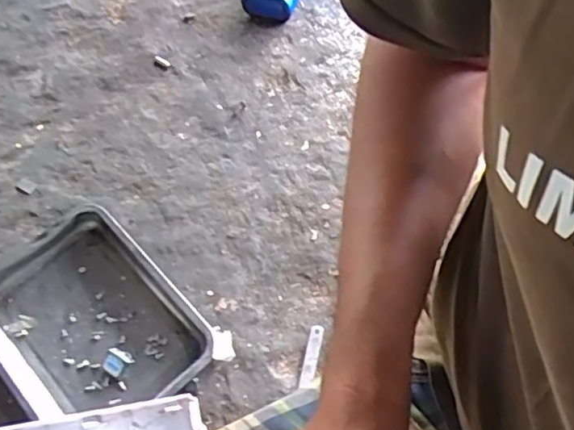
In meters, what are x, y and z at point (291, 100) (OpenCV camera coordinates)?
(0.008, -0.215, 1.187)

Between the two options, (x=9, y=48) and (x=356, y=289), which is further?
(x=9, y=48)

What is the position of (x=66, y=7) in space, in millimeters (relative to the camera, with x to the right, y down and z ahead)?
(-467, -439, 1367)

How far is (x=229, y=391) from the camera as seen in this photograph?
922 millimetres

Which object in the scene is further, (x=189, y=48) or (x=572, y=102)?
(x=189, y=48)

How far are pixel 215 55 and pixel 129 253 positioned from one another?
466mm

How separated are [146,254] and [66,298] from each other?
0.478 ft

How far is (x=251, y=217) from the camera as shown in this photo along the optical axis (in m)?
1.060

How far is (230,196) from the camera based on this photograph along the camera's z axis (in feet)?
3.585

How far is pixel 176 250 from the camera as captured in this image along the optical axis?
3.399 ft

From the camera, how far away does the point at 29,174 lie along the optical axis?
1.124m

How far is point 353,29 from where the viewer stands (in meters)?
1.274

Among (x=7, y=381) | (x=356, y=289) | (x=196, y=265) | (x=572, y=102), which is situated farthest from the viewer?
(x=196, y=265)

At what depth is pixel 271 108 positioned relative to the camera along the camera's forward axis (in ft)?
3.881

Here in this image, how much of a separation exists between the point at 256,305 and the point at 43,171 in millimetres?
457

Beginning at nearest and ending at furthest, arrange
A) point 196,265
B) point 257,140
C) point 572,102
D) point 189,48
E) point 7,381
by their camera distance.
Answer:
1. point 572,102
2. point 7,381
3. point 196,265
4. point 257,140
5. point 189,48

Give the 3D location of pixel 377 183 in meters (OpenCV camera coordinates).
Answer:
(0.054, -0.019, 0.376)

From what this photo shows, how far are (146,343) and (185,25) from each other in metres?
0.691

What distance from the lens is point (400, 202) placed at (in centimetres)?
37.2

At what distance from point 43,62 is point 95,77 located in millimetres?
122

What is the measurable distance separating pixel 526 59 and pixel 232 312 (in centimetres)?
81.3

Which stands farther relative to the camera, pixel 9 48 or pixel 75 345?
pixel 9 48

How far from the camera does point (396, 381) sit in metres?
0.325
